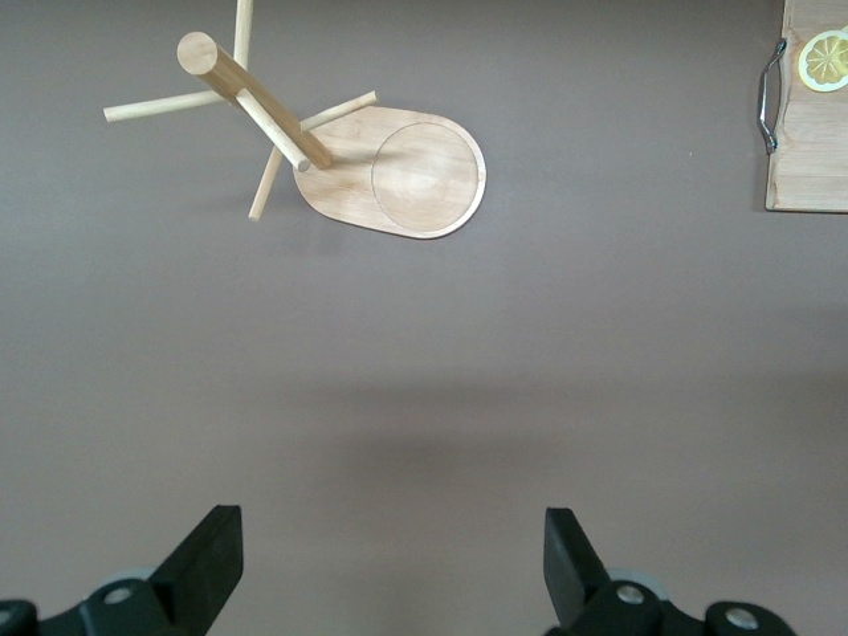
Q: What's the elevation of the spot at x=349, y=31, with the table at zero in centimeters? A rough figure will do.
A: roughly 0 cm
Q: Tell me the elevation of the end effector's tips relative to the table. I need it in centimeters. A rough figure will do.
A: roughly 43 cm
